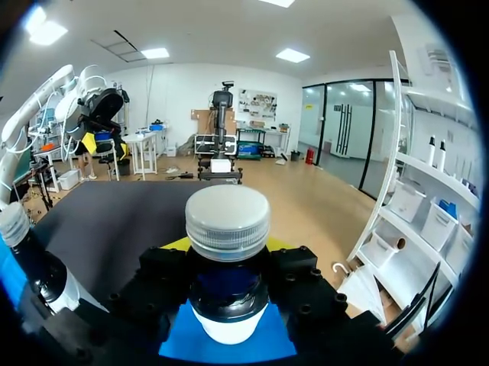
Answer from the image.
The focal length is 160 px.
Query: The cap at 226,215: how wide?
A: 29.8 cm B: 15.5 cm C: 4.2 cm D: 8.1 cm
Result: C
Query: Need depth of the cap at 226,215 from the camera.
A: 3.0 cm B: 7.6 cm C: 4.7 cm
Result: B
